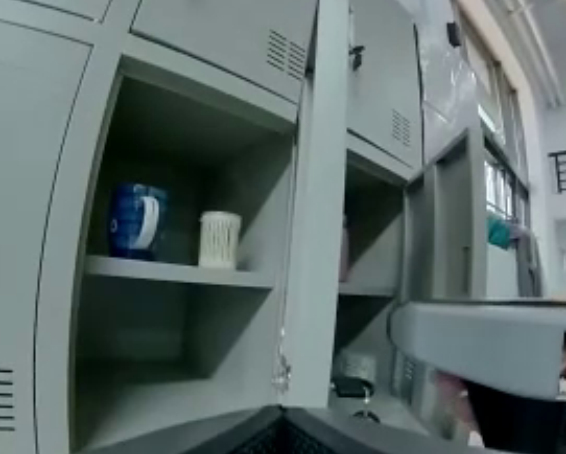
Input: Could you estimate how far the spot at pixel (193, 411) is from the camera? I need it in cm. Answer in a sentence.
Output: The distance from the camera to the spot at pixel (193, 411) is 41.3 cm.
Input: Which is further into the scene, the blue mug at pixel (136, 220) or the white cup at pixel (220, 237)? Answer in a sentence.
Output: Comparing how far the blue mug at pixel (136, 220) and the white cup at pixel (220, 237) are from the camera, the farther is the white cup.
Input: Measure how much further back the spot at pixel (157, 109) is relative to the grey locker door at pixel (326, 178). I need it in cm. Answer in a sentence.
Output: Compared with the grey locker door at pixel (326, 178), the spot at pixel (157, 109) is farther from the lens by 23.1 cm.
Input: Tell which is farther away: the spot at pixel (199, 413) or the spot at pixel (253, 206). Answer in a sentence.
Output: Of the spot at pixel (199, 413) and the spot at pixel (253, 206), the one with the larger depth is the spot at pixel (253, 206).
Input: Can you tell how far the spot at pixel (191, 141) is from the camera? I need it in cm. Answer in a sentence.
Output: The spot at pixel (191, 141) sits 51.4 cm from the camera.
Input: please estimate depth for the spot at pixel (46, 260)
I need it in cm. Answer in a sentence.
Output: Relative to the camera, the spot at pixel (46, 260) sits at a depth of 23.9 cm.
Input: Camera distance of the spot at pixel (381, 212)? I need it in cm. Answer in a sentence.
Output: From the viewpoint of this photo, the spot at pixel (381, 212) is 70.4 cm away.
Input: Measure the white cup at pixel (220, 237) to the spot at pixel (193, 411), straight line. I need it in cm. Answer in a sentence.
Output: The white cup at pixel (220, 237) and the spot at pixel (193, 411) sit about 26.3 cm from each other.
